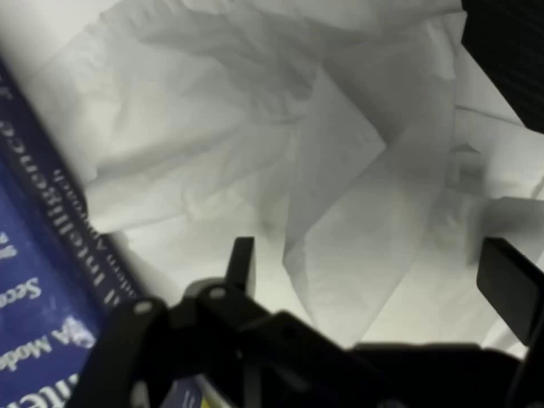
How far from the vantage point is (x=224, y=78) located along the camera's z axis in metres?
0.17

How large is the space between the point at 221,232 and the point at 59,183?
0.241 ft

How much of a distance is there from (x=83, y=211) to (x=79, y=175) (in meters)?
0.02

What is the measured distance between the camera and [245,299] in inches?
4.26

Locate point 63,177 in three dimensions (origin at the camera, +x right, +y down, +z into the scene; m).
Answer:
(-0.093, -0.012, 0.190)

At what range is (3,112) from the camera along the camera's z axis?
167 mm

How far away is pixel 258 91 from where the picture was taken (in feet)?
0.55

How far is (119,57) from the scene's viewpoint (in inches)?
6.85

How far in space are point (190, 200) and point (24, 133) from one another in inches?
2.83

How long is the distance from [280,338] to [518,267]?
0.09m

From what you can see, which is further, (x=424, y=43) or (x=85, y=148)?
(x=85, y=148)

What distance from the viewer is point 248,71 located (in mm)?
167

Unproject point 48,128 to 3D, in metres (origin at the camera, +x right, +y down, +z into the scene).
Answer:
(-0.099, -0.033, 0.189)

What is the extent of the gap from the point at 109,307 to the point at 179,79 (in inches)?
3.99

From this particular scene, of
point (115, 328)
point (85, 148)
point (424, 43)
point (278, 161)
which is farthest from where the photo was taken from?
point (85, 148)

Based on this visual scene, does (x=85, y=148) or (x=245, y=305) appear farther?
(x=85, y=148)

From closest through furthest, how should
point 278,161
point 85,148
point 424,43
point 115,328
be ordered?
point 115,328, point 424,43, point 278,161, point 85,148

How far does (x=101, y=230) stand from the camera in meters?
0.18

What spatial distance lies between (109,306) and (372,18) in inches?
6.31

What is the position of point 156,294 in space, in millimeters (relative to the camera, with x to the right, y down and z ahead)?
(-58, 46, 214)

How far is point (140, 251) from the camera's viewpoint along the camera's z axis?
0.19 meters

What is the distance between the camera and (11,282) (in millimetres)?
166
